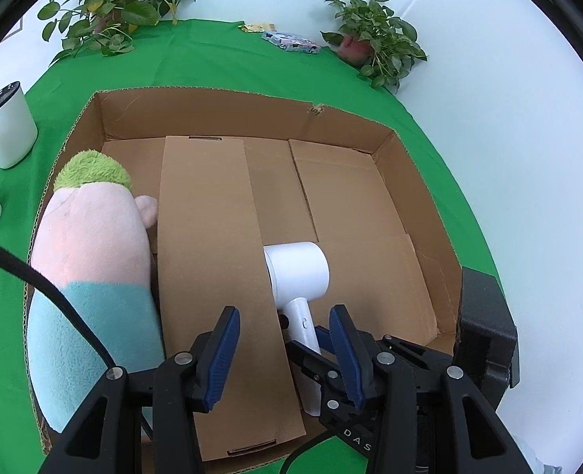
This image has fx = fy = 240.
camera to the surface at (x=168, y=258) longer than camera to the dryer? Write 1 for yes and 0 for no. -> 0
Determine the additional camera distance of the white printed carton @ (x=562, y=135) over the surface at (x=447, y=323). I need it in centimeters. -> not in the image
i need the depth for the small packet @ (x=290, y=40)
I need it in centimeters. -> 61.3 centimetres
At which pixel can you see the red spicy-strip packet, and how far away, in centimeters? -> not found
please estimate depth for the surface at (x=228, y=248)
I need it in centimeters. -> 17.1 centimetres
Estimate the camera's range to the surface at (x=348, y=220). I need it in centimeters. -> 32.3 centimetres
